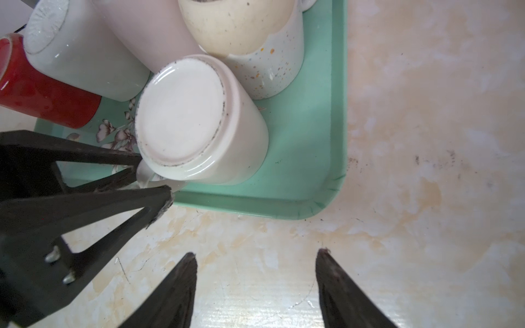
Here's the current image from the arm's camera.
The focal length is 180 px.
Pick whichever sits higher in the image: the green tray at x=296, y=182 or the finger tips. the green tray at x=296, y=182
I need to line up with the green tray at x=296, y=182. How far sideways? 4 centimetres right
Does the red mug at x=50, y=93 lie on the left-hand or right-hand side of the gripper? left
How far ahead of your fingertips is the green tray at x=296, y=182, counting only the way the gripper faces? ~8 centimetres
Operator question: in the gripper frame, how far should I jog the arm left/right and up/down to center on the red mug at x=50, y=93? 26 centimetres left, 5 centimetres up
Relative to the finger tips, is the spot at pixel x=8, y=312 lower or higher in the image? lower
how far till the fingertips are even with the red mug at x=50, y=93 ~18 centimetres
